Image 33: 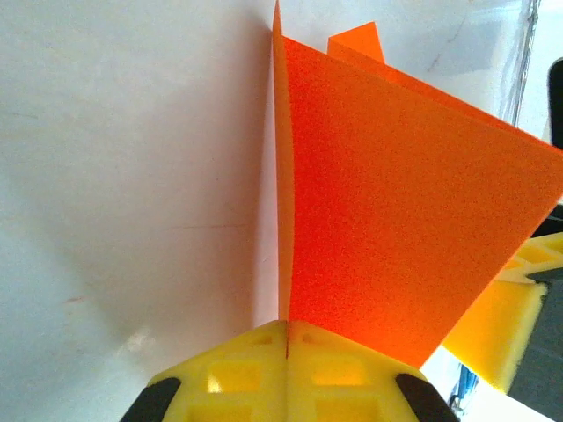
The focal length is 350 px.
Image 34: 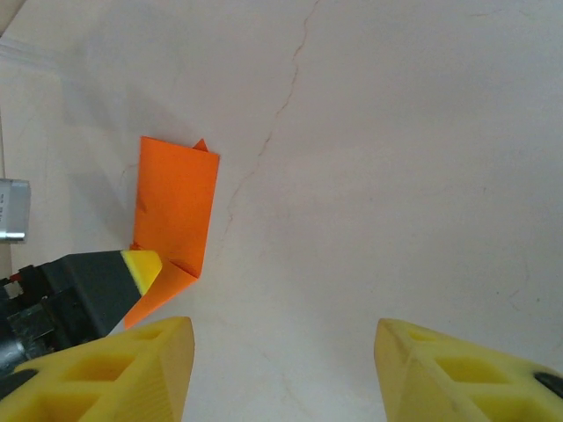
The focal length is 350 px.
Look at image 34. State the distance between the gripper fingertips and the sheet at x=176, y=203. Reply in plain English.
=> The distance separating the sheet at x=176, y=203 from the fingertips is 21.7 cm.
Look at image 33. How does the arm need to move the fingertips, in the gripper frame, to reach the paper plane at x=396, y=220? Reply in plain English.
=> Using the gripper's own axes, the move from the fingertips to the paper plane at x=396, y=220 is 3.2 cm right, 2.5 cm up and 2.2 cm forward.
